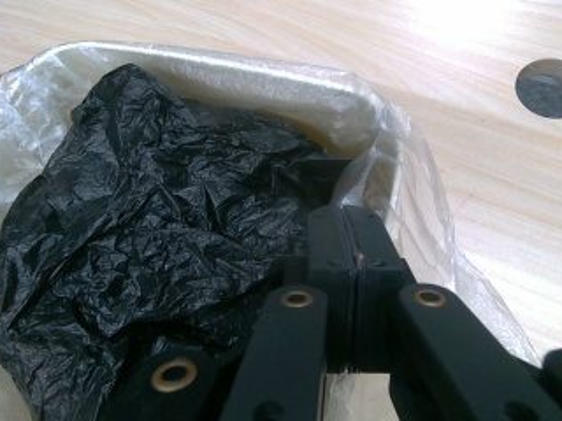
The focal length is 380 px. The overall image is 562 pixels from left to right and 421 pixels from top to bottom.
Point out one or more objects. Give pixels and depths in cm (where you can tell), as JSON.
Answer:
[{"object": "black bag", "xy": [151, 202], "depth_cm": 12.2}, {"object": "film", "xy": [424, 202]}]

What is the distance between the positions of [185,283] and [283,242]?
3.3cm

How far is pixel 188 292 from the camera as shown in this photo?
11.7cm

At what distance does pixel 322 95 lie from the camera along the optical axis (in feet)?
0.424

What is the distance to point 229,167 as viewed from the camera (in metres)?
0.134

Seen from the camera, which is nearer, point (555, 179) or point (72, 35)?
point (555, 179)

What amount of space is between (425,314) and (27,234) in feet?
0.405

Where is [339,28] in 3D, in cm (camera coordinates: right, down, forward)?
(4.8, -14.8, 30.8)

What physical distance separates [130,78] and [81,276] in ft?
0.248

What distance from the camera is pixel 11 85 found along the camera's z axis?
154mm

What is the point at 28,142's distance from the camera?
0.160 meters

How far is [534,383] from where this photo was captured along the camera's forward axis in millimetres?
47

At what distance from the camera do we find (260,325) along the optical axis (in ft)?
0.207

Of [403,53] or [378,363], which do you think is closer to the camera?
[378,363]

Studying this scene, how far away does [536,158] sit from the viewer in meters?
0.248

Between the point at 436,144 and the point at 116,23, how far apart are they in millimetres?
302

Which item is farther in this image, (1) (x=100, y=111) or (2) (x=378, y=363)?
(1) (x=100, y=111)

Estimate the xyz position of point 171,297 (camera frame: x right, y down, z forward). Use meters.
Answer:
(-0.033, 0.026, 0.116)
